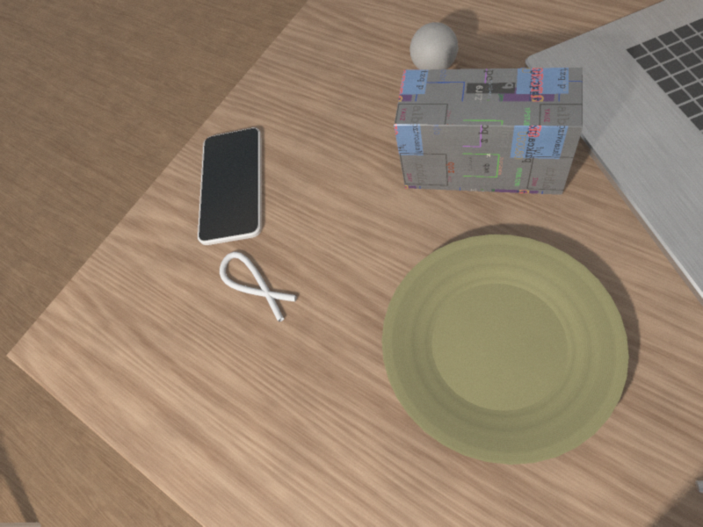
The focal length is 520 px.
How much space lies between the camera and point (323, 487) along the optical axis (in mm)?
458

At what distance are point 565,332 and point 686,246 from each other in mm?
138

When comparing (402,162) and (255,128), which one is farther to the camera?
(255,128)

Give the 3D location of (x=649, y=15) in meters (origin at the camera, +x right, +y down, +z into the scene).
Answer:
(0.345, -0.287, 0.599)

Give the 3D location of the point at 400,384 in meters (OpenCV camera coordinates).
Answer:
(0.044, 0.108, 0.465)

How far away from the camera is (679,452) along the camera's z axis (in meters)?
0.418

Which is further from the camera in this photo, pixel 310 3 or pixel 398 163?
pixel 310 3

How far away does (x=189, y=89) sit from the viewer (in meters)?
1.872

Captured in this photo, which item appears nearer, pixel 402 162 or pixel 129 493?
pixel 402 162

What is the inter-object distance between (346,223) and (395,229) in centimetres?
5.6

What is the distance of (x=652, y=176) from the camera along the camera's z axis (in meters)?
0.512

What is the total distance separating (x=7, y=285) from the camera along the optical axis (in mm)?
1641

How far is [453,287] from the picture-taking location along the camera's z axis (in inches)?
19.97

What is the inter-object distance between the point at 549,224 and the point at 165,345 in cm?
41.7

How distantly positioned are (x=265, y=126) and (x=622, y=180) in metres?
0.413

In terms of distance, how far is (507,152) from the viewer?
0.489m

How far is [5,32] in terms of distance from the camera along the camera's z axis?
7.368 ft

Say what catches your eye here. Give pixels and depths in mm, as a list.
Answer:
- ball (434, 46): 592 mm
- phone (231, 187): 612 mm
- plate (504, 349): 475 mm
